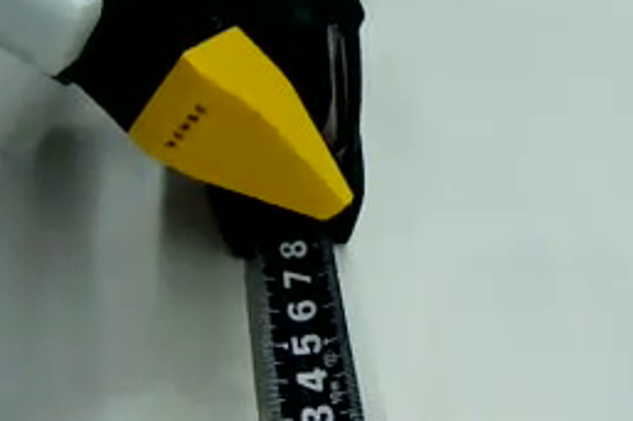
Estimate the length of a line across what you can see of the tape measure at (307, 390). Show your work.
Physical size ≈ 2.4 cm
Opposite edges: (259, 399), (356, 381)
Apparent size = √((356 - 259)² + (399 - 381)²) = 99 px
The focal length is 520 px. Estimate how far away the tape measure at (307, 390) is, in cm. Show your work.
Distance from the camera = focal length · physical size / apparent size = 520 · 2.4 / 99 = 12.6 cm
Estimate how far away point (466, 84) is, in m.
0.201
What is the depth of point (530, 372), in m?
0.138
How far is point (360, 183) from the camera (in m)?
0.143
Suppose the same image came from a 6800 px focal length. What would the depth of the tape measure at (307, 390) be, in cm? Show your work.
Distance from the camera = focal length · physical size / apparent size = 6800 · 2.4 / 99 = 164.8 cm
